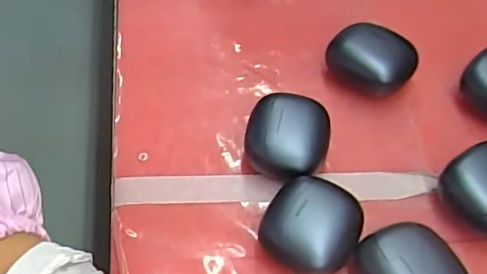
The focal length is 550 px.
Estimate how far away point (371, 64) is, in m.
0.365
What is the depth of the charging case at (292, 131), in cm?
34.8
